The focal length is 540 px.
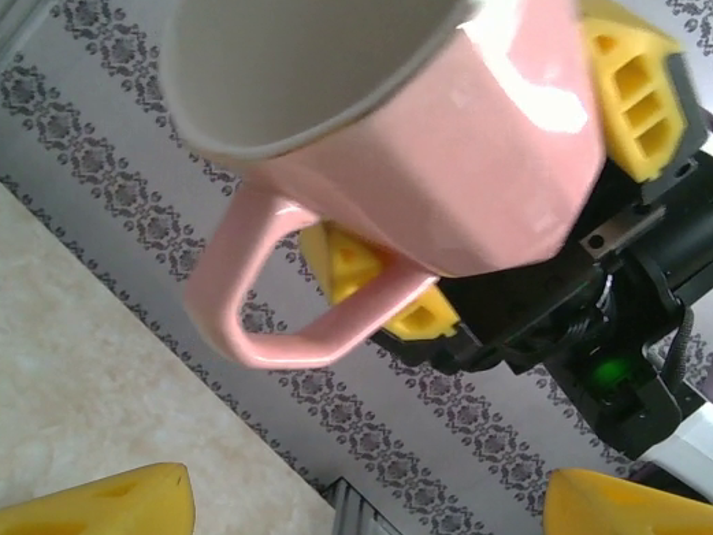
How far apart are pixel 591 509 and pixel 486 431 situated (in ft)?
2.337

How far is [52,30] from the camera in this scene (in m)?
0.684

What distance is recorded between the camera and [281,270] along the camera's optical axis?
72.0 cm

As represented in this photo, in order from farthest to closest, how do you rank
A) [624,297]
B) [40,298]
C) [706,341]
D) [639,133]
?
[706,341]
[40,298]
[624,297]
[639,133]

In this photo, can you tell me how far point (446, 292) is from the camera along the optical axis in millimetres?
188

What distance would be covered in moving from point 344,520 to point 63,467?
1.263 ft

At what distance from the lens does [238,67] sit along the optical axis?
122 millimetres

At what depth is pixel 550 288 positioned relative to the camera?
0.195 metres

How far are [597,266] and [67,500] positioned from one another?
18.2 cm

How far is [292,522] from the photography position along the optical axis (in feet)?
2.007

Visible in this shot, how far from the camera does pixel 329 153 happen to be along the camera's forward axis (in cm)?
9.6

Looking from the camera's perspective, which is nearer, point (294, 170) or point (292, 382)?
point (294, 170)

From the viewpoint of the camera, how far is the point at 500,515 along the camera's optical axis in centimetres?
76.5

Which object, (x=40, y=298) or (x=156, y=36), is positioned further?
(x=156, y=36)

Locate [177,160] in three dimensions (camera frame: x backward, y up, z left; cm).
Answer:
(-70.4, 13.7, 23.1)

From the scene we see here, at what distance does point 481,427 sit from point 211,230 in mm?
457

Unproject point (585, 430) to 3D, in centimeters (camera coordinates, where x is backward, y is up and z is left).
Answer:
(-73.0, -22.6, -31.8)

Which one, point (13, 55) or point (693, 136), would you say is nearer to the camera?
point (693, 136)

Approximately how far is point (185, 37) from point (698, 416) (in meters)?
0.348

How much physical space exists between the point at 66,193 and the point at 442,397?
0.577m

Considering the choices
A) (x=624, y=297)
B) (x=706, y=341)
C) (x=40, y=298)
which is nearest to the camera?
(x=624, y=297)

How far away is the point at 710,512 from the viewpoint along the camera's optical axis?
7.0 cm

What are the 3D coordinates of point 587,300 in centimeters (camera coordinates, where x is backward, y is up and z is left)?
(-23.4, -1.4, -10.2)
